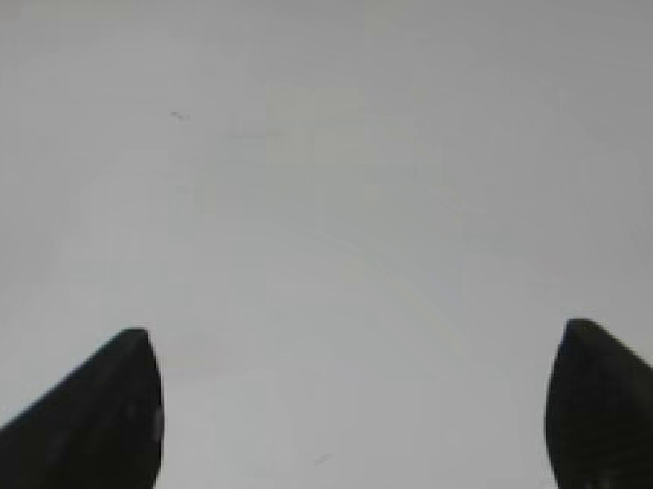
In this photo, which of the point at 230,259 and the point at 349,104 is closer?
the point at 230,259

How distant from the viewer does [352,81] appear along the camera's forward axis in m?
0.469

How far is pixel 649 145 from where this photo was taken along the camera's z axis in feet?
1.431

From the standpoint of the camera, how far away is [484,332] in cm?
36.2

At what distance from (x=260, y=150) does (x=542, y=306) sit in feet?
0.591

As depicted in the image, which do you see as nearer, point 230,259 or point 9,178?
point 230,259

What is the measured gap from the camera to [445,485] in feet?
1.045

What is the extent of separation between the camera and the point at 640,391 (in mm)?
95

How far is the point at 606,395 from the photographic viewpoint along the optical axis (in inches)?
3.88

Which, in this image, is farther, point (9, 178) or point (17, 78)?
point (17, 78)

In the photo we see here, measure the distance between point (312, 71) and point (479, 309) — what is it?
196 millimetres

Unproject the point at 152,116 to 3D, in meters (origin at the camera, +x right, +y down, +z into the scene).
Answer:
(-0.103, -0.076, 0.450)

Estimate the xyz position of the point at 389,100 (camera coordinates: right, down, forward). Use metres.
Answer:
(0.039, -0.089, 0.460)

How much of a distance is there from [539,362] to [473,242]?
7.5 centimetres

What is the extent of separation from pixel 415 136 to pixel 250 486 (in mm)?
221

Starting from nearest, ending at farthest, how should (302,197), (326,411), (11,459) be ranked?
1. (11,459)
2. (326,411)
3. (302,197)

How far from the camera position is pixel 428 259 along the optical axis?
1.273ft

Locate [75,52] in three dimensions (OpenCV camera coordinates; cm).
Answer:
(-15.8, -12.1, 48.3)

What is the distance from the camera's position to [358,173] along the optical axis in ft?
1.388

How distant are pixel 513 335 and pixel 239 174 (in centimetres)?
17.3

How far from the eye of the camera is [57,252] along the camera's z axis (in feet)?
1.283

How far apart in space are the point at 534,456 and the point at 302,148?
21.1 centimetres

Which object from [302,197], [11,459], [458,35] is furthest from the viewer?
[458,35]
